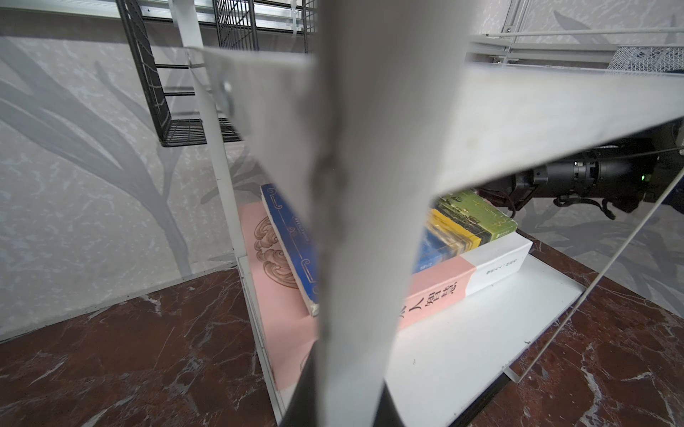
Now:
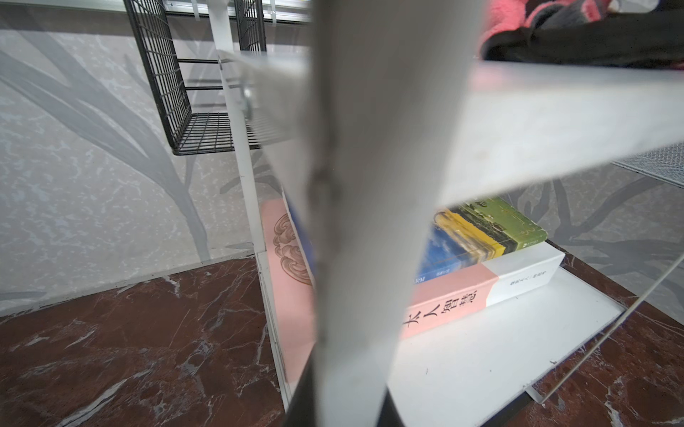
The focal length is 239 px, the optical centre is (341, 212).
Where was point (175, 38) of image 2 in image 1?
[152, 44]
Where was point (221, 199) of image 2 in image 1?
[202, 210]
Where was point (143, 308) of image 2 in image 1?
[121, 331]
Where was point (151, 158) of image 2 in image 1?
[125, 169]
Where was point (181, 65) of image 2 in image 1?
[158, 70]
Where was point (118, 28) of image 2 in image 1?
[87, 33]
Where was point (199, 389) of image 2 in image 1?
[192, 408]
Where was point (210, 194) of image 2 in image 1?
[190, 205]
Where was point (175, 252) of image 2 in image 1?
[153, 269]
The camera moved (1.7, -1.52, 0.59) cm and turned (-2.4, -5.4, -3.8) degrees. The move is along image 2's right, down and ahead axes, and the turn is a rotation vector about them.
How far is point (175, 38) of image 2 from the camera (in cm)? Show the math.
Same point in image 1: (152, 44)
Lens distortion: small, but non-square pixels can throw off triangulation
Depth ≈ 30.3 cm
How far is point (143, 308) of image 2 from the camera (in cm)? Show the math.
Same point in image 1: (121, 331)
Lens distortion: small, but non-square pixels can throw off triangulation
Depth ≈ 38.9 cm
